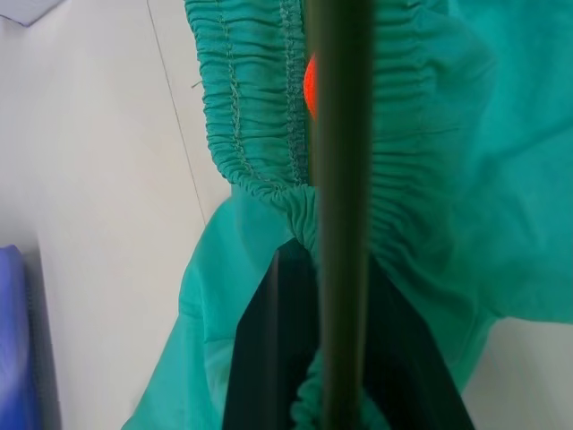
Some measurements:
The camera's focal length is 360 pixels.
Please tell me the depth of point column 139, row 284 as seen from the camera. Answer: About 9.4 inches
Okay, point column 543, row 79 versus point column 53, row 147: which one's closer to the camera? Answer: Point column 543, row 79
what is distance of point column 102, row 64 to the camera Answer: About 10.7 inches
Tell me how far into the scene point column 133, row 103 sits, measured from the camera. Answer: About 9.8 inches
